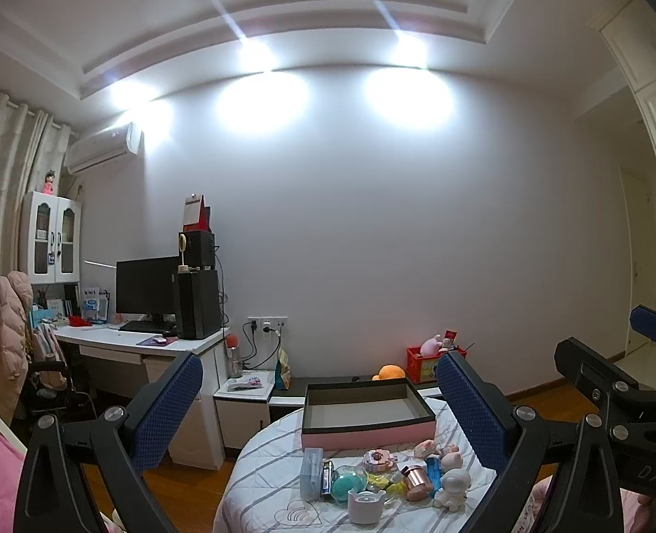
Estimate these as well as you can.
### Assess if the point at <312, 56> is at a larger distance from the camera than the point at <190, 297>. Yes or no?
yes

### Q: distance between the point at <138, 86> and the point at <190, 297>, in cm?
178 cm

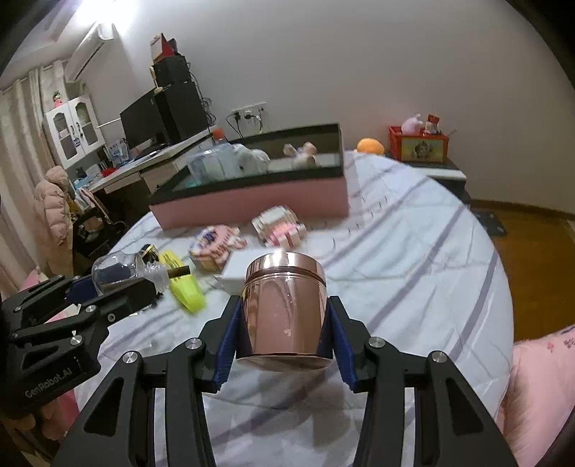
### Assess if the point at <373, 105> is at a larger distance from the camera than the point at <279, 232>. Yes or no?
yes

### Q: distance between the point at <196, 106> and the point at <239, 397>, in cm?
152 cm

